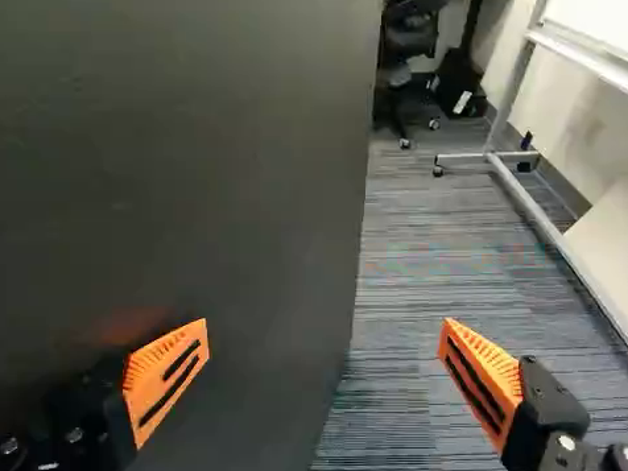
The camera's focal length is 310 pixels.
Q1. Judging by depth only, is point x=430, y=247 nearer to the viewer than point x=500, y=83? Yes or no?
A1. Yes

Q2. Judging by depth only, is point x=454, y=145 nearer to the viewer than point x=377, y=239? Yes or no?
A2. No

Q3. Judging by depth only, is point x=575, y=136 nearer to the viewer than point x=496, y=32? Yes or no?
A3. Yes

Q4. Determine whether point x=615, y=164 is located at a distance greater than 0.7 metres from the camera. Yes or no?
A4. Yes

